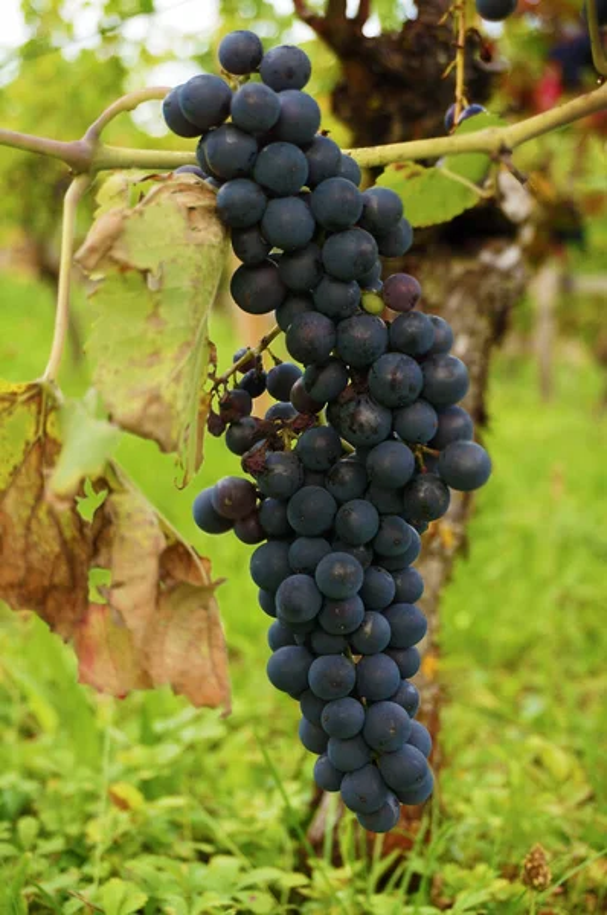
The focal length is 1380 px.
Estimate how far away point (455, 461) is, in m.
0.40
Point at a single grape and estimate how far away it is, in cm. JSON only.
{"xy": [464, 465], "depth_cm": 39.9}
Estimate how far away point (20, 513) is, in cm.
40.6
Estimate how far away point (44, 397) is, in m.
0.40
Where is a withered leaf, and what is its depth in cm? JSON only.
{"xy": [156, 310], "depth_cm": 38.6}
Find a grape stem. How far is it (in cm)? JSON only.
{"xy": [64, 275], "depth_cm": 39.6}
